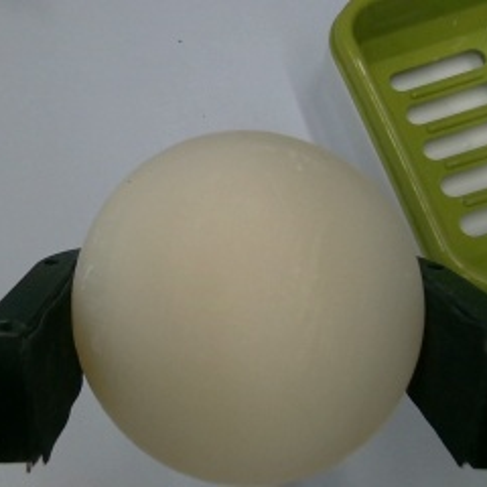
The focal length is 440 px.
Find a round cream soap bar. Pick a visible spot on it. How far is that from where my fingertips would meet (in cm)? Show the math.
Where the fingertips would meet: pixel (226, 268), depth: about 11.2 cm
Round cream soap bar: pixel (248, 289), depth: about 7.3 cm
Forward = object depth - fingertip depth = 7.3 - 11.2 = -3.9 cm
Right of the fingertips: about 0.0 cm
Down from the fingertips: about 0.1 cm
Total distance = sqrt(forward^2 + right^2 + down^2) = sqrt((-3.9)^2 + 0.0^2 + 0.1^2) = 3.9 cm
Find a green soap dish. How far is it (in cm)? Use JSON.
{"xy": [483, 78], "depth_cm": 19.1}
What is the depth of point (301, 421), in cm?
7.2
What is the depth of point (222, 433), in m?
0.07
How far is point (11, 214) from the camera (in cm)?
21.1
